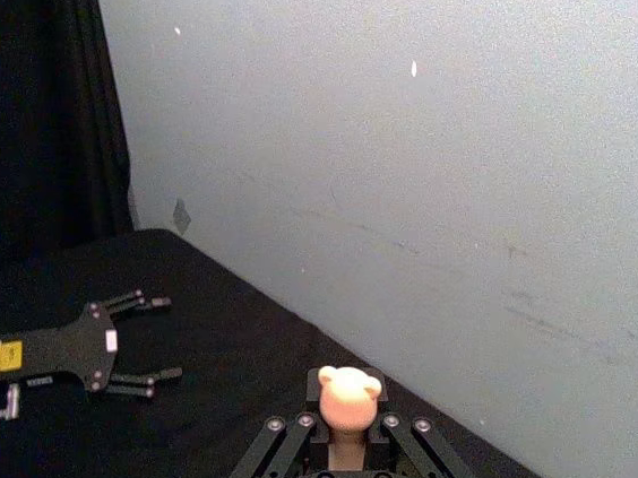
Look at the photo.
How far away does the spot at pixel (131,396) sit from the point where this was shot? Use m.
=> 0.374
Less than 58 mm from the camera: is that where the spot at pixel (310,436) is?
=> no
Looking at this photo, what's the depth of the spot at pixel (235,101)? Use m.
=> 0.633
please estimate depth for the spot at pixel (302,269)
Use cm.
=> 63.3
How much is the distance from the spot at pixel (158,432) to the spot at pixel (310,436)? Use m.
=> 0.401
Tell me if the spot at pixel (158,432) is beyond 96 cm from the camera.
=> no
